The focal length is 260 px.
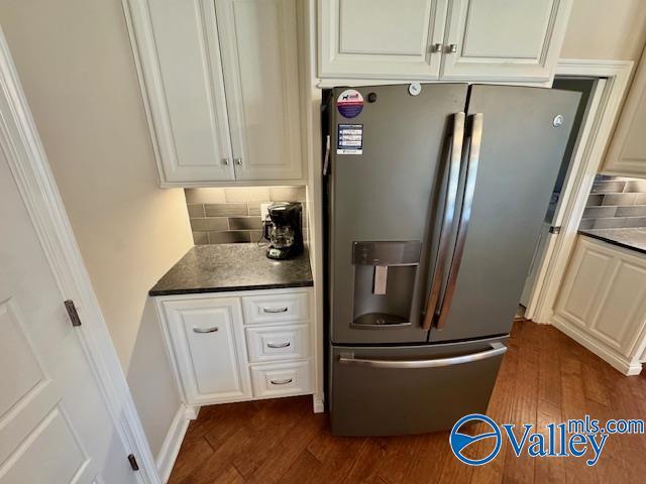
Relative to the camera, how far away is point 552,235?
2150 millimetres

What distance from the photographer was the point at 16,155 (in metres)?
0.70

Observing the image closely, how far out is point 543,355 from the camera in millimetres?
2068

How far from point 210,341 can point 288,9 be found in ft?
5.53

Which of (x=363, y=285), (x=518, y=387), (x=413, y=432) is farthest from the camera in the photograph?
(x=518, y=387)

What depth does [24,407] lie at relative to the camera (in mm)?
702

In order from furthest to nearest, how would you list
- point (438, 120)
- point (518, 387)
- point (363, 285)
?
point (518, 387), point (363, 285), point (438, 120)

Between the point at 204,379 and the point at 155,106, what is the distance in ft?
4.86

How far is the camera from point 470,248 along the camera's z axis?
108 cm

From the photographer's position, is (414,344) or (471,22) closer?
(471,22)

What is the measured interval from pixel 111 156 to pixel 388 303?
4.36 ft

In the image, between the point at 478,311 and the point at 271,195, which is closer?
the point at 478,311

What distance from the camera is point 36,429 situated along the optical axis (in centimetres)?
74

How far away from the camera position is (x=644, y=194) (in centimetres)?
213

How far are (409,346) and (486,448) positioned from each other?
85 centimetres

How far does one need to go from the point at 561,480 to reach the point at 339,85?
2.15 m

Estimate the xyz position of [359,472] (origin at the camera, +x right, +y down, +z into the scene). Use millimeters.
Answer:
(189, 1185, 1342)

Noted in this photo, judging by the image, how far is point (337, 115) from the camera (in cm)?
90

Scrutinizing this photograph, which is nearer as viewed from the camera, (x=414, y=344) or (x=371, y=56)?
(x=371, y=56)

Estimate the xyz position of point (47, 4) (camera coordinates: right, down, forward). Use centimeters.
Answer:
(-85, -73, 81)

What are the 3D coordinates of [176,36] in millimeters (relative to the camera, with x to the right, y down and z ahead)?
(-664, -929, 1181)

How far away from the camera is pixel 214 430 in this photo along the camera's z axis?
1.54 meters

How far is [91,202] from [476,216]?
56.7 inches
